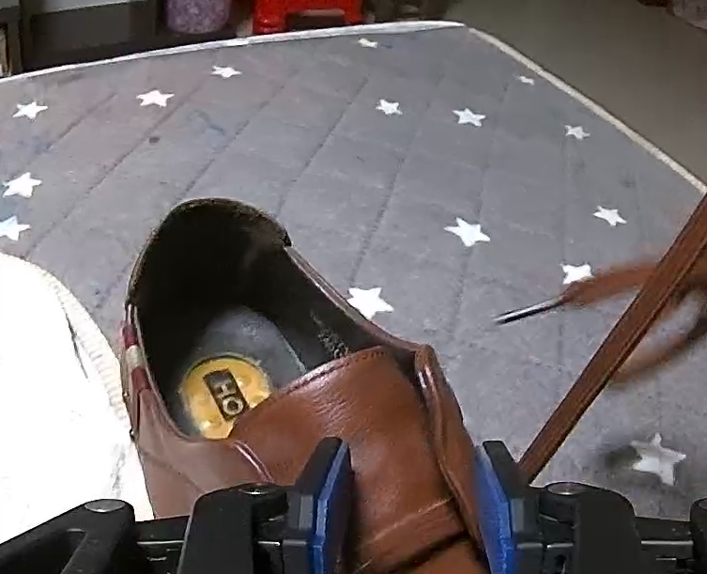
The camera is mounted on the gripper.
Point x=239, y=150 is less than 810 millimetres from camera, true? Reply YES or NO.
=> YES
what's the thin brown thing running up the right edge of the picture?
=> a brown shoelace
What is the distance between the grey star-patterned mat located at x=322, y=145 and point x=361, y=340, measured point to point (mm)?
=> 240 millimetres
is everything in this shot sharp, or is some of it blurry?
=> Some of it is blurry, especially the loose brown lace on the right.
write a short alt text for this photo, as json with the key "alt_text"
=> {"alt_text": "A brown leather shoe on a grey star-patterned mat, with black and blue gripper jaws in the foreground and a loose brown lace to the right."}
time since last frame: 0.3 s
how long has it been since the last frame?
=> 0.3 s
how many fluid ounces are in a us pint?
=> 16 fluid ounces
